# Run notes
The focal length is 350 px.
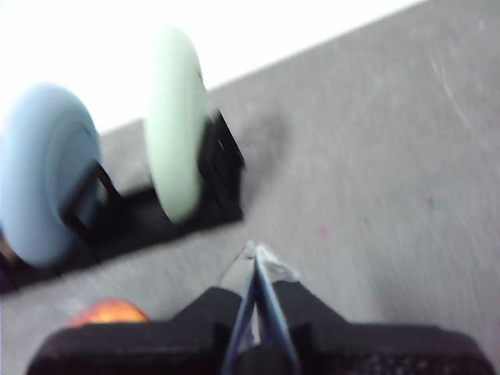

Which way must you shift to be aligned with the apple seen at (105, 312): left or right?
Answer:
Left, judging by the image.
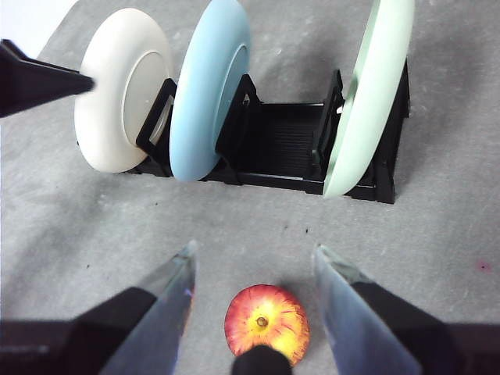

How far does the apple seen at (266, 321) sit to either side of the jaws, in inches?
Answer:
0.3in to the right.
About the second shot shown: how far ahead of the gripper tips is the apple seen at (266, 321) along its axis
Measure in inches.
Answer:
I'd say 4.7in.
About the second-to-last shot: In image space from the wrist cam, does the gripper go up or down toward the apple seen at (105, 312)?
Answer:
It has to go down to point at the apple seen at (105, 312).
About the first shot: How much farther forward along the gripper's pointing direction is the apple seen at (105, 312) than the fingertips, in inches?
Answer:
3.3in ahead.
